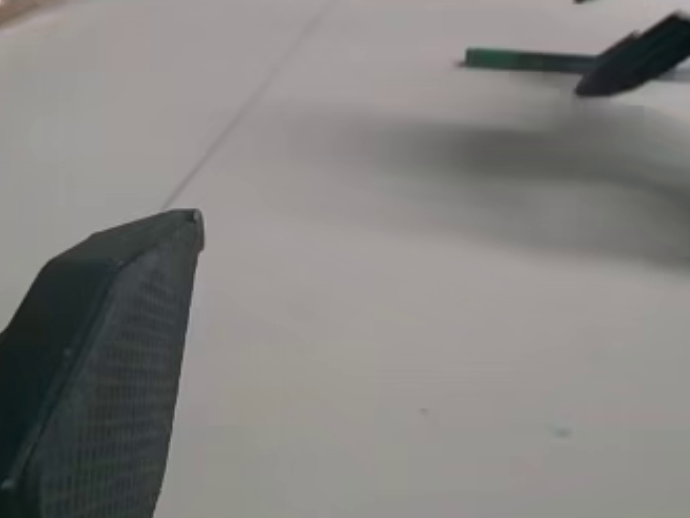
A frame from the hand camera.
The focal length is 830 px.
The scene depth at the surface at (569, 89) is 0.468 meters.
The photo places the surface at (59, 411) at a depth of 0.065 meters.
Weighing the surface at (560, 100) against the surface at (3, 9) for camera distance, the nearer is the surface at (560, 100).
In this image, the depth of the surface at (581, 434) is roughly 0.290 meters.
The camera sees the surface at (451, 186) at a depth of 0.404 meters.
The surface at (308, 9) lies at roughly 0.584 meters from the camera.
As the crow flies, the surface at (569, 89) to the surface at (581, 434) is 0.243 meters.
